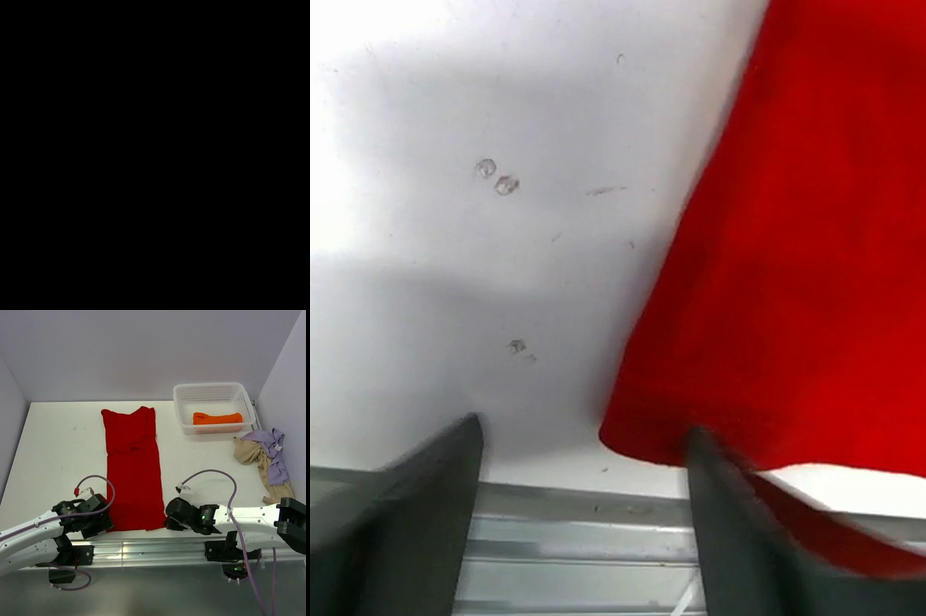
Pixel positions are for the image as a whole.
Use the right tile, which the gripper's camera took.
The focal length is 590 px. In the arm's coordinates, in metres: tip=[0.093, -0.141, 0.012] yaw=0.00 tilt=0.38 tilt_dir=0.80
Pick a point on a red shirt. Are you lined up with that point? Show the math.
Red shirt: at (878, 255)
Spot straight below the gripper: (575, 411)
Offset right in the image ≈ 0.077 m
Offset up in the image ≈ 0.039 m
Image right, in the arm's axes = (cos(yaw), sin(yaw)) = (cos(0.00), sin(0.00)) = (1.000, 0.000)
Image up, in the arm's axes = (-sin(yaw), cos(yaw)) = (0.000, 1.000)
Move = offset right * image right + offset up * image up = 0.077 * (1.000, 0.000) + 0.039 * (0.000, 1.000) = (0.077, 0.039) m
New position = tip + move = (0.093, -0.141) + (0.077, 0.039) = (0.170, -0.102) m
Length of the move = sqrt(0.077^2 + 0.039^2) = 0.086 m
Lined up (within 0.02 m)? 0.086 >= 0.02, so no
